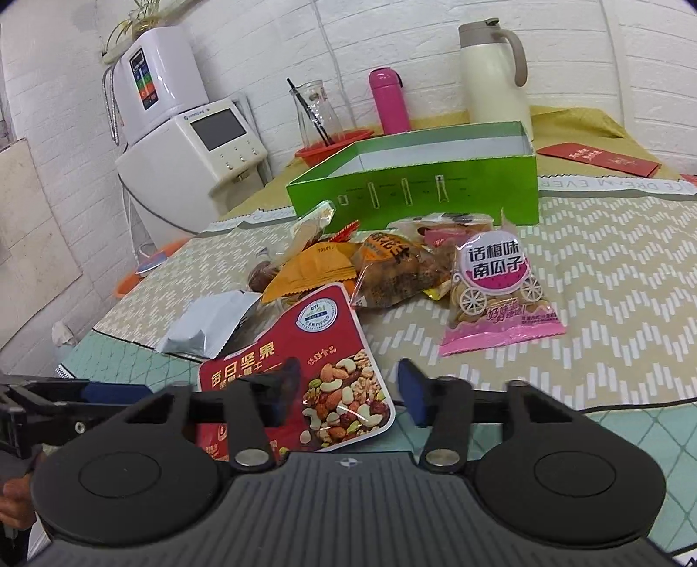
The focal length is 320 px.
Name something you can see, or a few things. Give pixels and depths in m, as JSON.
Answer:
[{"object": "brown snack bag", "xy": [391, 269], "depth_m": 0.217}, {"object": "white appliance", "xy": [187, 156], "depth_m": 0.691}, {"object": "red envelope", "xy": [597, 158], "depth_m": 0.370}, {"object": "pink seed packet", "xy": [496, 293], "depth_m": 0.175}, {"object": "white thermos jug", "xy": [492, 74], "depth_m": 0.465}, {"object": "green box", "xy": [419, 192], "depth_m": 0.304}]

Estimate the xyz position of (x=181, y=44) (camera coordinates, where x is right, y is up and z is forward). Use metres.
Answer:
(-0.459, 0.653, 0.619)

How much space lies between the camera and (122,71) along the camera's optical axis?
607 millimetres

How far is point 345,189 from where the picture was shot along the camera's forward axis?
338 millimetres

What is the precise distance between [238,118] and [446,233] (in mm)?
819

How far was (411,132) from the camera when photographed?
0.460 m

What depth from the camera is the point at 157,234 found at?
927 mm

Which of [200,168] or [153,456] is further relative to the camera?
[200,168]

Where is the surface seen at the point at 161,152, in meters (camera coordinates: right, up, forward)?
(-0.498, 0.346, 0.710)

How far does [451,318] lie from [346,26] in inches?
29.38

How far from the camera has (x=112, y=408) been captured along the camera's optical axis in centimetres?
11.0

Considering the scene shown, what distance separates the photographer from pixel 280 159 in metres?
0.883

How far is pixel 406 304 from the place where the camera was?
235mm

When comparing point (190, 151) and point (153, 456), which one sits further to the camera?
point (190, 151)

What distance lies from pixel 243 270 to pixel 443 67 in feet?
1.984

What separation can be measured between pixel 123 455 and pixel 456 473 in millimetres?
64

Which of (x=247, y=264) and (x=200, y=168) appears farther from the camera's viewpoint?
(x=200, y=168)

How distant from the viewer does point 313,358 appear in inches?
7.26
